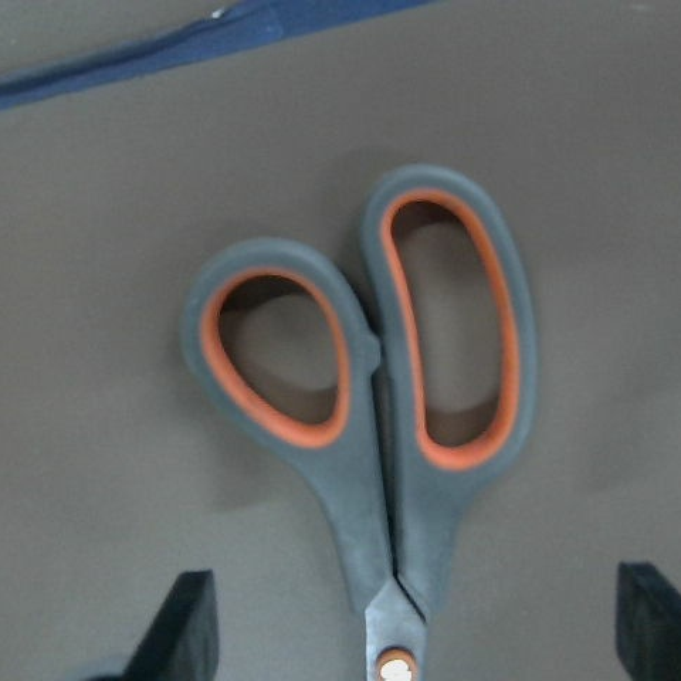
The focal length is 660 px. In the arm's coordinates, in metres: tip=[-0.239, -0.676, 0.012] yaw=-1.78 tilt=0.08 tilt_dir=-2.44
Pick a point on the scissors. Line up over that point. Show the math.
Scissors: at (389, 397)
Where the gripper would land: (412, 579)
Gap right in the picture: about -0.005 m
Gap up in the picture: about 0.044 m
Picture right, in the arm's axes = (cos(yaw), sin(yaw)) = (cos(-1.78), sin(-1.78)) = (-0.208, -0.978)
Picture up, in the arm's axes = (-sin(yaw), cos(yaw)) = (0.978, -0.208)
Move = gap right * picture right + gap up * picture up = -0.005 * (-0.208, -0.978) + 0.044 * (0.978, -0.208) = (0.044, -0.004) m
New position = tip + move = (-0.239, -0.676) + (0.044, -0.004) = (-0.195, -0.680) m
Length of the move = sqrt(0.044^2 + (-0.004)^2) = 0.044 m
Lined up before the move (within 0.02 m)? 0.044 >= 0.02, so no
